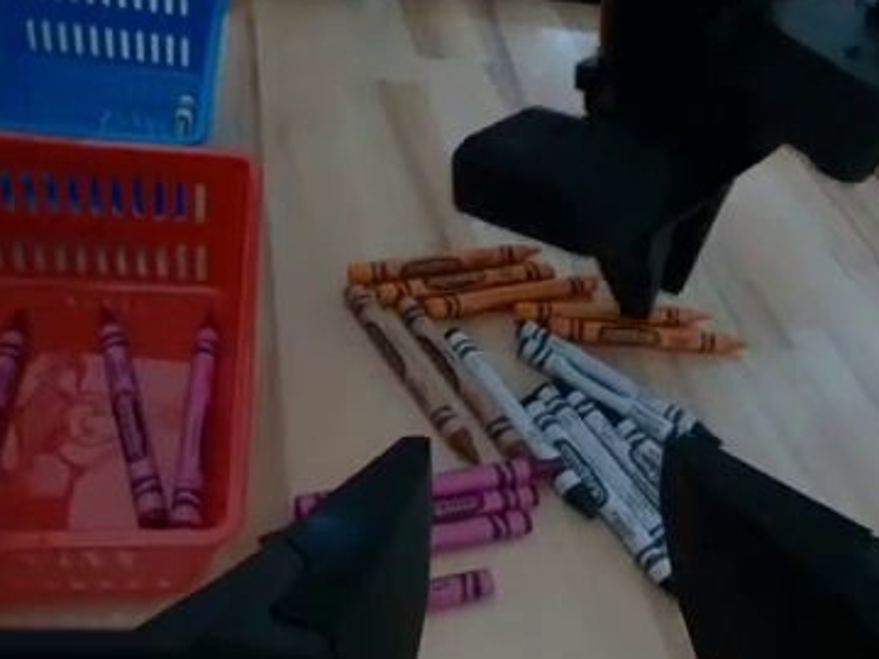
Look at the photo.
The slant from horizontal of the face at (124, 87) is 3°.
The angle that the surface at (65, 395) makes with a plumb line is 89°.
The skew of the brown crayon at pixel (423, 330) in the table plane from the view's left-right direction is 57°.
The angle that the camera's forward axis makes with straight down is 44°.
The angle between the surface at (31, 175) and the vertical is 10°.
